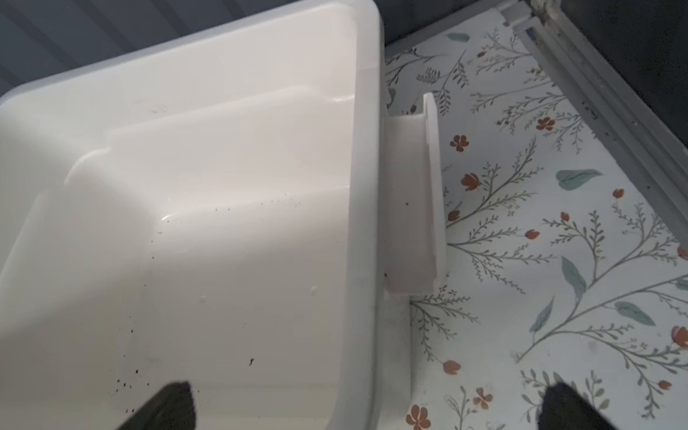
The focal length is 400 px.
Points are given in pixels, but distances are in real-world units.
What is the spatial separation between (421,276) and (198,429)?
25.6 centimetres

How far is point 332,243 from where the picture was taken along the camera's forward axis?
365 millimetres

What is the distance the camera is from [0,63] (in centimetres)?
39.6

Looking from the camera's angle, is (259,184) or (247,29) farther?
(259,184)

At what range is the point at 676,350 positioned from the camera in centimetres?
24.4

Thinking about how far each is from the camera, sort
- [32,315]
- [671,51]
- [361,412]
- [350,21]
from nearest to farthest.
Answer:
[361,412] → [350,21] → [671,51] → [32,315]

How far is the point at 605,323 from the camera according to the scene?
0.864 feet

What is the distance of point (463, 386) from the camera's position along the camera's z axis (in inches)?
11.12

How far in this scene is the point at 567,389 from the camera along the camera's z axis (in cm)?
8.9

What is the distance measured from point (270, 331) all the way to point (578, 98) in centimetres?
32.3

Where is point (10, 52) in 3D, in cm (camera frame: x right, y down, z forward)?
(-31.6, -14.6, 38.9)

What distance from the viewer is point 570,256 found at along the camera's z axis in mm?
287

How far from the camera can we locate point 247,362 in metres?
0.35

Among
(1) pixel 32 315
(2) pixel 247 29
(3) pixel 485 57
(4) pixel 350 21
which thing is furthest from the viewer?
(3) pixel 485 57

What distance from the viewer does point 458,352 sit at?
0.29m

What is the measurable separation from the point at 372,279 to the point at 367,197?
0.109 ft

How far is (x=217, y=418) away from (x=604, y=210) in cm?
33.5

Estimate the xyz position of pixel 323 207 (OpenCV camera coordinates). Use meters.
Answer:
(-0.018, -0.008, 0.382)

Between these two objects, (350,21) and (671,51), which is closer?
(350,21)

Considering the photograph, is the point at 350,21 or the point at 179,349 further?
the point at 179,349

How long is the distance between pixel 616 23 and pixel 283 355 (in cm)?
40.9

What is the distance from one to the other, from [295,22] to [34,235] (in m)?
0.27

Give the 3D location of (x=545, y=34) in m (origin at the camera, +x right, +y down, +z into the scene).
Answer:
(0.213, -0.178, 0.398)
